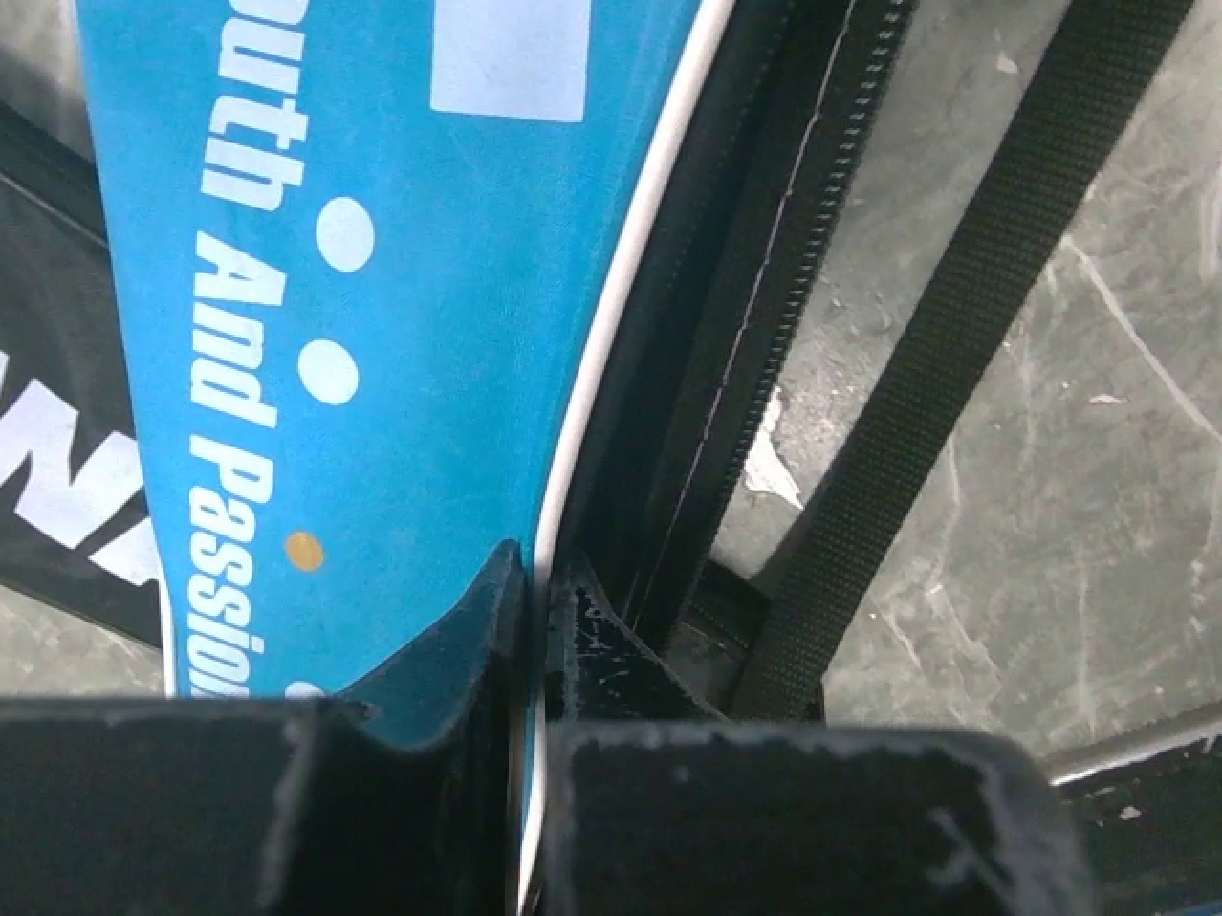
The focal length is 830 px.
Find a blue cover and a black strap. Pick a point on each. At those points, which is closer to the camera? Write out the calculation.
Blue cover: at (371, 152), depth ≈ 13.0 cm
Black strap: at (1047, 150), depth ≈ 16.2 cm
Comparison: 13.0 < 16.2
Closer: blue cover
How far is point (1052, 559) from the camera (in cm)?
19.8
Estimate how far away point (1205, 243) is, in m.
0.163
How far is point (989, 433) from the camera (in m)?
0.188
